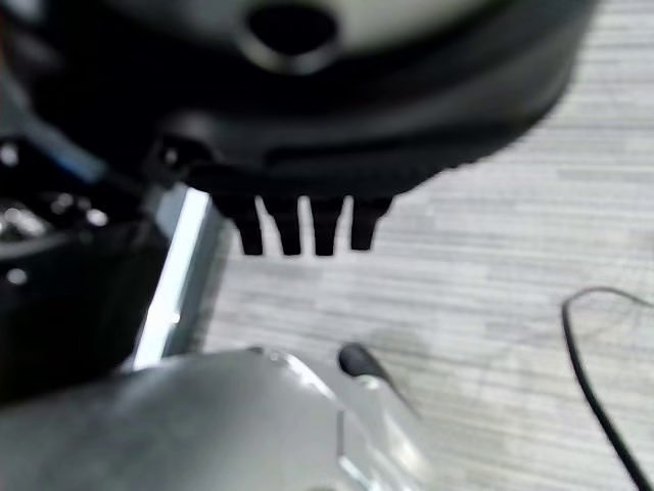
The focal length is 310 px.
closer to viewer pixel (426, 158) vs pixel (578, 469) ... pixel (426, 158)
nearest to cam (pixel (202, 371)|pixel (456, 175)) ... pixel (202, 371)
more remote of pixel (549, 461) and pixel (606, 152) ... pixel (606, 152)
